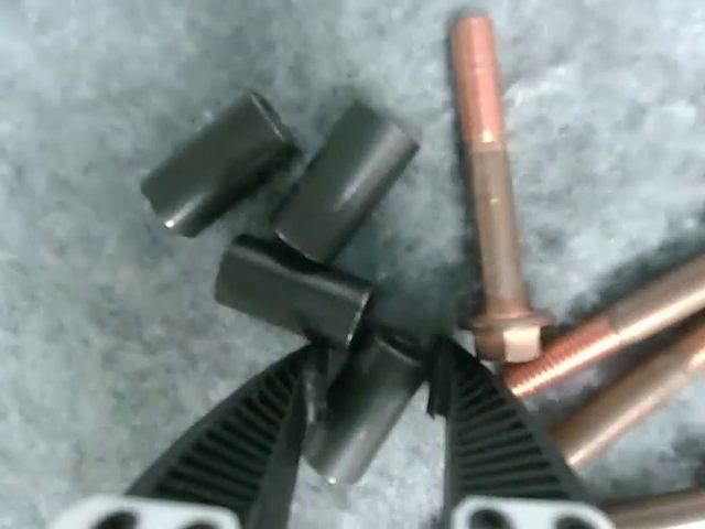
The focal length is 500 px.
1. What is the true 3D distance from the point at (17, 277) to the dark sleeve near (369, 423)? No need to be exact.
~9 cm
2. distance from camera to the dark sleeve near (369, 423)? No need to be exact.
~11 cm
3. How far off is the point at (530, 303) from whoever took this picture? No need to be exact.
~10 cm
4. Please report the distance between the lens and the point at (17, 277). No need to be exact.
~12 cm
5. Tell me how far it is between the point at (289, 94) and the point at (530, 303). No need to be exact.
~7 cm
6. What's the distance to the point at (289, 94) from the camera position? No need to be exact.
~10 cm
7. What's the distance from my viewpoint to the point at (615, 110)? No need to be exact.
~10 cm
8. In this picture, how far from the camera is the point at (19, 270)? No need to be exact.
~12 cm
